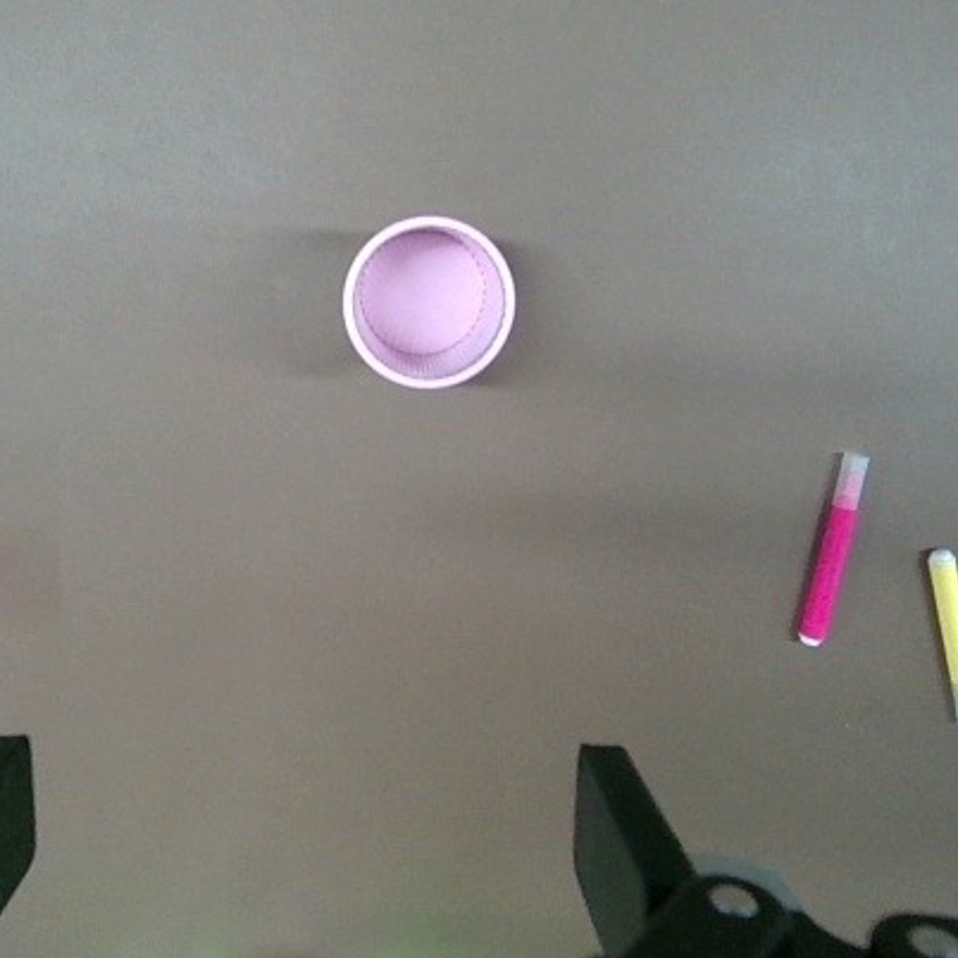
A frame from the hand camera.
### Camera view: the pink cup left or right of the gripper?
Should be right.

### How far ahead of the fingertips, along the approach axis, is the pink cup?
0.423 m from the fingertips.

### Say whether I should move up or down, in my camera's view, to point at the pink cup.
Camera frame says up.

